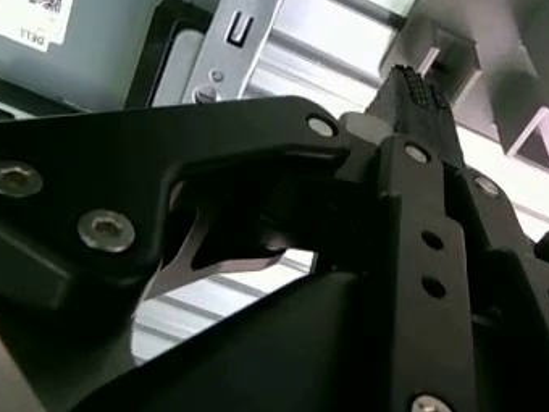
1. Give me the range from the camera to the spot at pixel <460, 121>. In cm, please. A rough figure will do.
39 cm
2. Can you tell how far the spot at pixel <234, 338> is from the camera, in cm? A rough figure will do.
8 cm
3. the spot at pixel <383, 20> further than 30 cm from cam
yes
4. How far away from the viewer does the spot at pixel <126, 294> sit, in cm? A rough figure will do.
8 cm
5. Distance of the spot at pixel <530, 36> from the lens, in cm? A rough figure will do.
33 cm
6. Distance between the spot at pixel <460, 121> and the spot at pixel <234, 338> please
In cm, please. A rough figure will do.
34 cm
